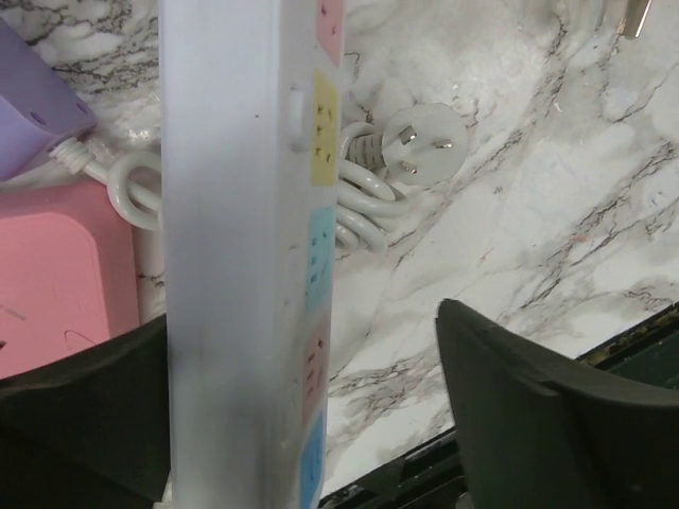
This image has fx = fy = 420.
Give me the range from the camera to the spot at pixel (557, 189). Roughly is fine. Spell it out. Answer: nine inches
Find the depth of the spot at pixel (628, 243). Roughly is fine. Spell it out. Answer: ten inches
Checking: how far is the spot at pixel (442, 392) from my camera right now? Roughly is fine. Spell it out. Answer: eleven inches
From where the camera sits, does the spot at pixel (369, 343) lie nearer than the spot at pixel (482, 107)? Answer: no
Estimate how far from the lens the spot at pixel (211, 353) is. Roughly is fine. Spell it out. Answer: four inches
In this picture, how far from the camera is the spot at pixel (350, 50)? Roughly is fine. Spell it out. Answer: seven inches
In the actual world, the spot at pixel (350, 50) is how far from the spot at pixel (628, 243)? Roughly is fine. Spell it out. Answer: eight inches
